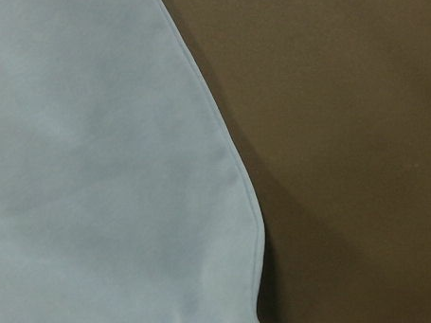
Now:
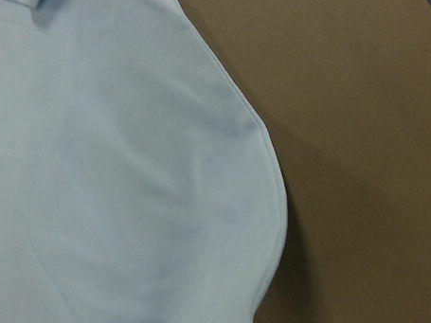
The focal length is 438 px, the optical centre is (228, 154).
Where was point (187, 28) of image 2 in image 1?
out of view
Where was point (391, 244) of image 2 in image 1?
[381, 158]
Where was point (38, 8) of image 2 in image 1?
out of view
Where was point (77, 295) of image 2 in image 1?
out of view
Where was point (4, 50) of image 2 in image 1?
out of view
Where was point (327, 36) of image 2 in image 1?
out of view
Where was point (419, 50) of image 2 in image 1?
out of view
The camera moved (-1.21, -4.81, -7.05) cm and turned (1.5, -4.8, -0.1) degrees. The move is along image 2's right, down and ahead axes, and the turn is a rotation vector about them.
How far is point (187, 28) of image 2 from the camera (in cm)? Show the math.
Same point in image 1: out of view, so can't triangulate
Depth by eye: about 32.1 cm
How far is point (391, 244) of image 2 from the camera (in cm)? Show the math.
Same point in image 1: (381, 158)
Lens distortion: small
With the camera's turn undone = (381, 158) rotated by (-1.5, 4.8, 0.1) degrees = (424, 170)
Disparity in y = 170 - 244 = -74 px
Pixels from centre = 170 - 154 = 16 px
Depth = (focal length * move down - pixels from centre * move ahead) / disparity = (438 * (-4.81) - 16 * (-7.05)) / (-74) = (-2106.78 - (-112.8)) / (-74) = -1993.98 / (-74) = 26.9 cm
